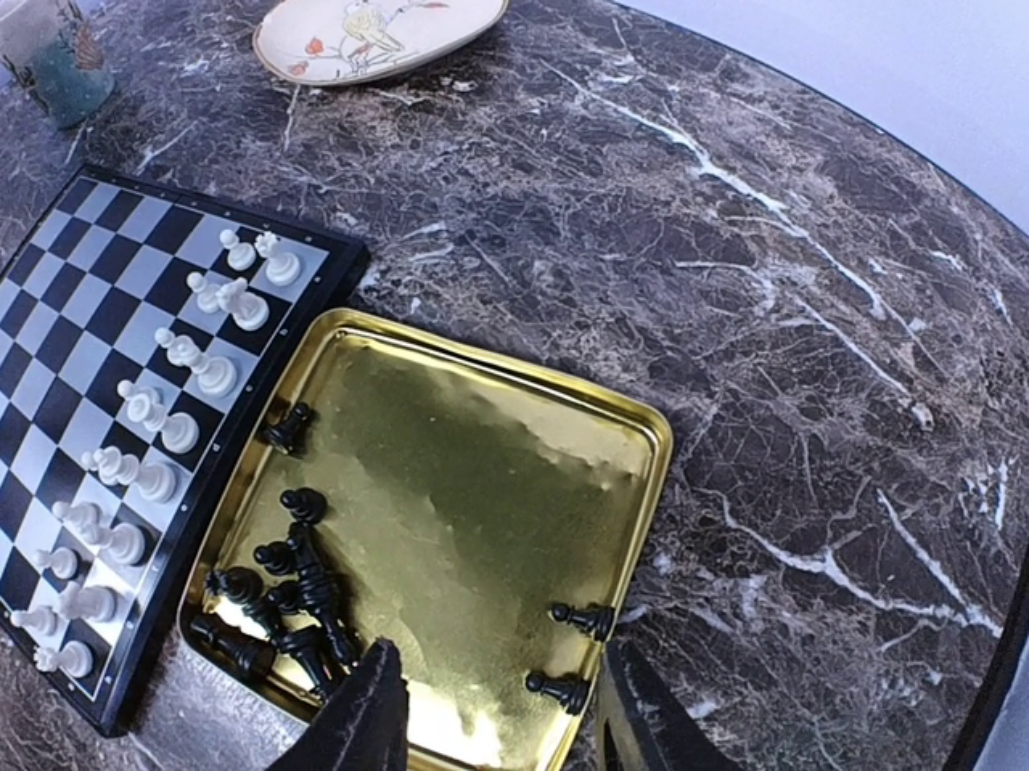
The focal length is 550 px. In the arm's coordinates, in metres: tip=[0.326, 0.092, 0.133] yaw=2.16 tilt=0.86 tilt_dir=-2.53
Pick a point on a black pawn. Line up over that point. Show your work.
Black pawn: at (569, 691)
Where the gripper would land: (511, 637)
Error right in the image: about 0.022 m
Error up in the image: about -0.021 m
Image right, in the arm's axes = (cos(yaw), sin(yaw)) = (cos(2.16), sin(2.16)) = (-0.556, 0.831)
Image up, in the arm's axes = (-sin(yaw), cos(yaw)) = (-0.831, -0.556)
Move = error right * image right + error up * image up = 0.022 * (-0.556, 0.831) + (-0.021) * (-0.831, -0.556) = (0.005, 0.030) m
Goal = tip + move = (0.326, 0.092) + (0.005, 0.030) = (0.331, 0.122) m
Distance to move = sqrt(0.005^2 + 0.030^2) = 0.030 m
Already lined up (within 0.02 m)? 0.030 >= 0.02, so no
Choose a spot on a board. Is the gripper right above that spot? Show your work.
Board: at (94, 280)
Where the gripper would land: (511, 637)
Error right in the image: about -0.254 m
Error up in the image: about 0.179 m
Image right, in the arm's axes = (cos(yaw), sin(yaw)) = (cos(2.16), sin(2.16)) = (-0.556, 0.831)
Image up, in the arm's axes = (-sin(yaw), cos(yaw)) = (-0.831, -0.556)
Move = error right * image right + error up * image up = -0.254 * (-0.556, 0.831) + 0.179 * (-0.831, -0.556) = (-0.008, -0.311) m
Goal = tip + move = (0.326, 0.092) + (-0.008, -0.311) = (0.318, -0.219) m
Distance to move = sqrt((-0.008)^2 + (-0.311)^2) = 0.311 m
Lined up (within 0.02 m)? 0.311 >= 0.02, so no
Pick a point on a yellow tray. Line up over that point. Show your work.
Yellow tray: at (491, 482)
Where the gripper would land: (511, 637)
Error right in the image: about -0.009 m
Error up in the image: about 0.066 m
Image right, in the arm's axes = (cos(yaw), sin(yaw)) = (cos(2.16), sin(2.16)) = (-0.556, 0.831)
Image up, in the arm's axes = (-sin(yaw), cos(yaw)) = (-0.831, -0.556)
Move = error right * image right + error up * image up = -0.009 * (-0.556, 0.831) + 0.066 * (-0.831, -0.556) = (-0.050, -0.044) m
Goal = tip + move = (0.326, 0.092) + (-0.050, -0.044) = (0.276, 0.048) m
Distance to move = sqrt((-0.050)^2 + (-0.044)^2) = 0.067 m
Already lined up (within 0.02 m)? 0.067 >= 0.02, so no
